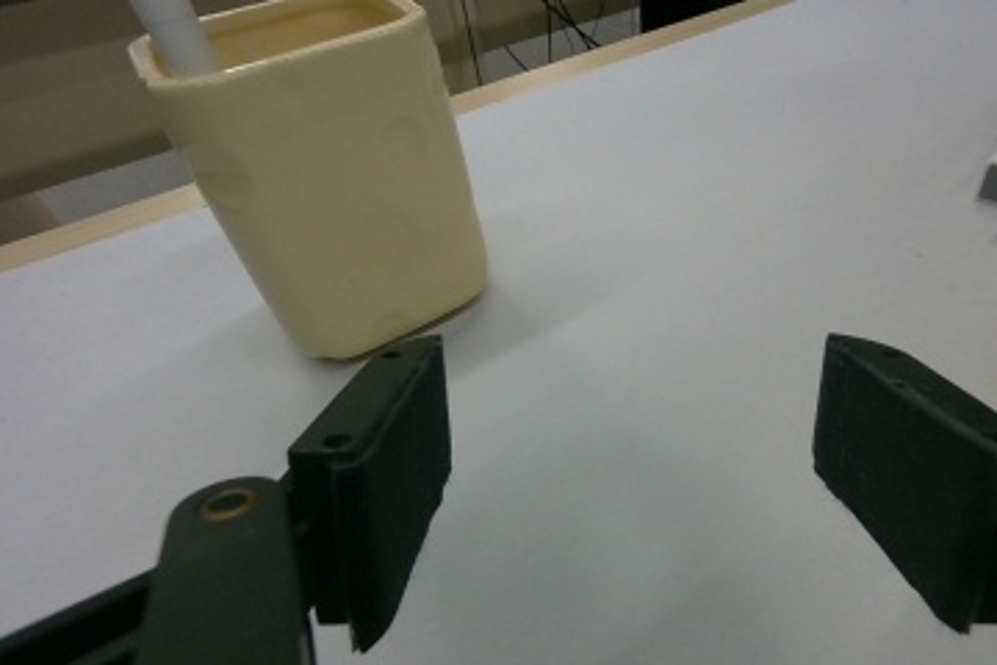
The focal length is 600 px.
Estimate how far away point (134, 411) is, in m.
0.228
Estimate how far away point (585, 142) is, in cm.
36.2
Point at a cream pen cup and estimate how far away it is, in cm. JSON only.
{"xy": [314, 131], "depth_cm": 17.5}
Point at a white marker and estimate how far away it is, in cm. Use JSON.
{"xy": [189, 51], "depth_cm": 15.7}
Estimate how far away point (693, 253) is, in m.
0.266
